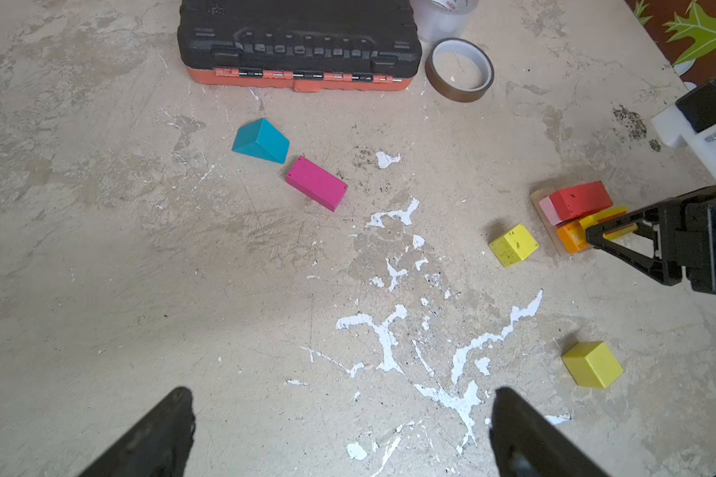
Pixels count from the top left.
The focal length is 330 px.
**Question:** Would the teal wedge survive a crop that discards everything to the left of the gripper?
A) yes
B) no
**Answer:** B) no

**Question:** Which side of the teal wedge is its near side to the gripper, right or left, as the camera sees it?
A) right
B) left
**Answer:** A) right

